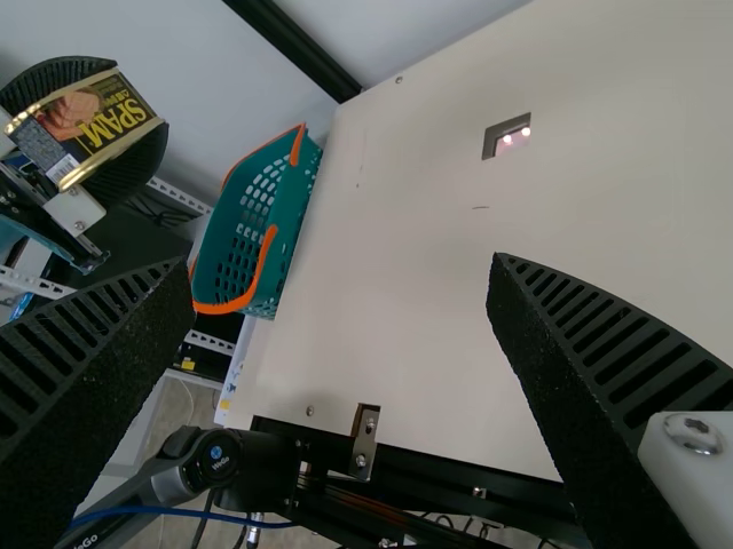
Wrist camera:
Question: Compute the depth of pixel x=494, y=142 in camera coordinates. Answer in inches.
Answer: 22.0 inches

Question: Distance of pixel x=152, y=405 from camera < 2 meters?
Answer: no

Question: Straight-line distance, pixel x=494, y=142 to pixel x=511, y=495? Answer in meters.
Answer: 0.398 meters

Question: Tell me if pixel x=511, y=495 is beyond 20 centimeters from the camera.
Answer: yes

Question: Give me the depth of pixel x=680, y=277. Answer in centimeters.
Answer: 35.8 centimeters

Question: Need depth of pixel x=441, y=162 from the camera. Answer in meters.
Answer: 0.612 meters

